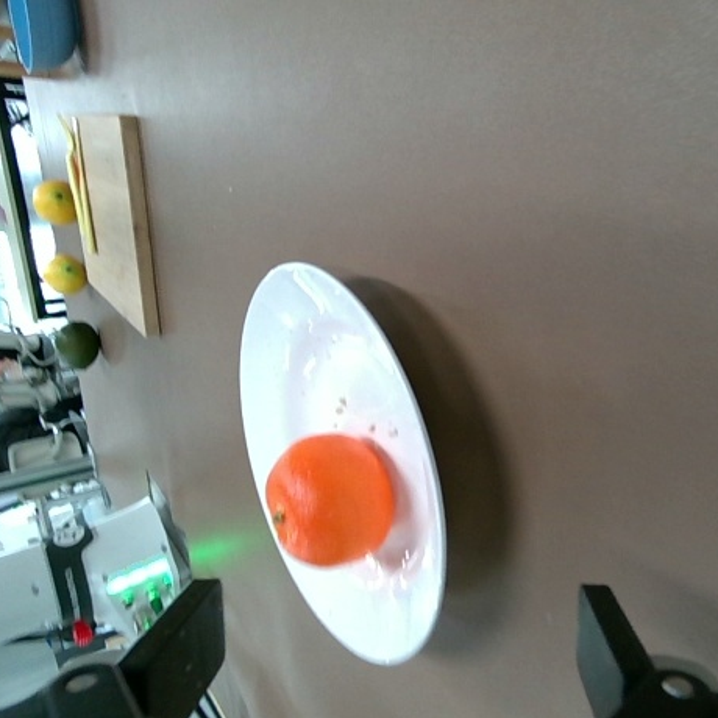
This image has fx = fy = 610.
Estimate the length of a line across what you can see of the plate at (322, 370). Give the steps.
Real size ≈ 21.3 cm
Edge pixels: (292, 262), (392, 663)
Size in the image = √((392 − 292)² + (663 − 262)²) = 413 px
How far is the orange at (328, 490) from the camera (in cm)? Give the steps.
Real size ≈ 6.9 cm
Edge pixels: (312, 436), (349, 561)
Size in the image = √((349 − 312)² + (561 − 436)²) = 130 px
Depth = focal length × real size / size in the image = 610 × 6.9 / 130 = 32.4 cm
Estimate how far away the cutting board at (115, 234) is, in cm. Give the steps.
Real size ≈ 23.3 cm
Edge pixels: (104, 116), (124, 317)
Size in the image = √((124 − 104)² + (317 − 116)²) = 202 px
Depth = focal length × real size / size in the image = 610 × 23.3 / 202 = 70.4 cm
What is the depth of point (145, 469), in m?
0.909
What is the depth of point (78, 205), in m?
0.824
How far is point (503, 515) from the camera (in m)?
0.278
